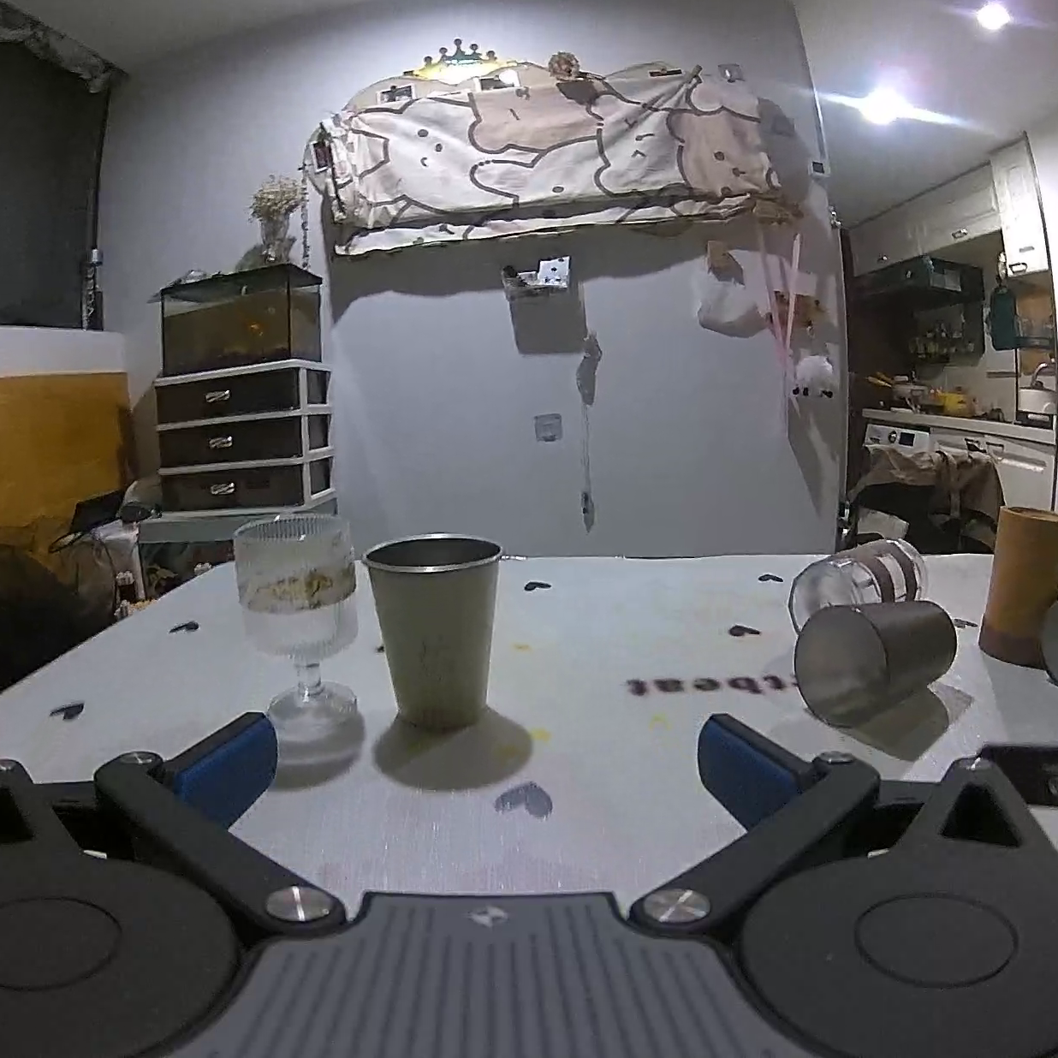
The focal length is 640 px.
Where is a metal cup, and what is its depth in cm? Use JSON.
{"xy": [434, 585], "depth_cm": 34.3}
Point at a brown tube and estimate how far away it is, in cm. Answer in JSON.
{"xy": [1028, 557], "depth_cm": 36.2}
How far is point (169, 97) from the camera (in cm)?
115.3
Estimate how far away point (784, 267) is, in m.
1.13
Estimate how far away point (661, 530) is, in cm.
132.5
